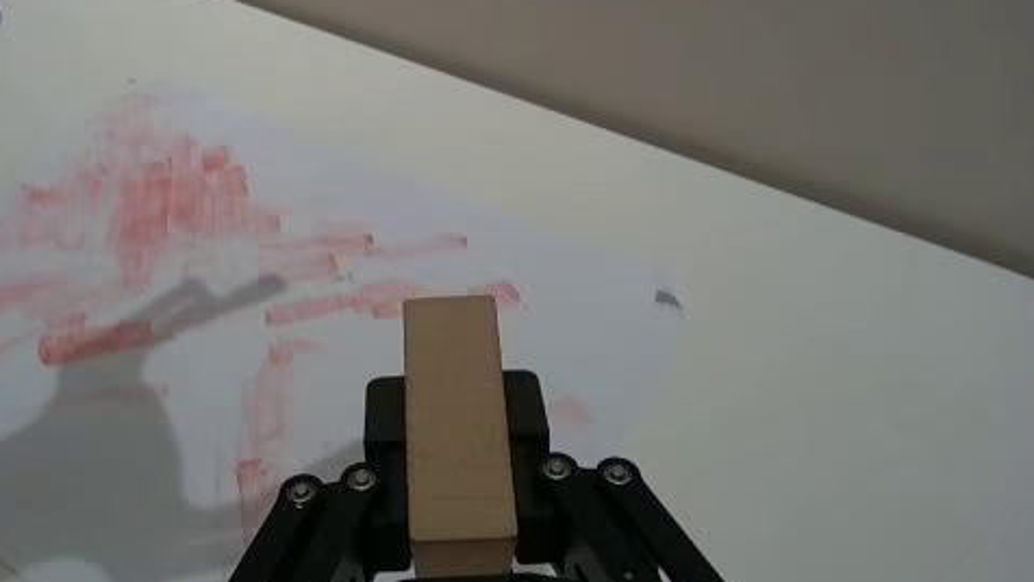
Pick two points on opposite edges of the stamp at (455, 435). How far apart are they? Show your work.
True size ≈ 1.8 cm
Opposite edges: (405, 438), (509, 433)
Size in the image = √((509 - 405)² + (438 - 433)²) = 104 px
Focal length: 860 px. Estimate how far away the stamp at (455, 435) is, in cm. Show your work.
Distance from the camera = focal length × true size / size in the image = 860 × 1.8 / 104 = 14.9 cm
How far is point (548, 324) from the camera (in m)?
0.325
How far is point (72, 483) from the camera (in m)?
0.283
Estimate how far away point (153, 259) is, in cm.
35.6
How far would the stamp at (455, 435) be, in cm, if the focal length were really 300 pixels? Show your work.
Distance from the camera = focal length × true size / size in the image = 300 × 1.8 / 104 = 5.2 cm
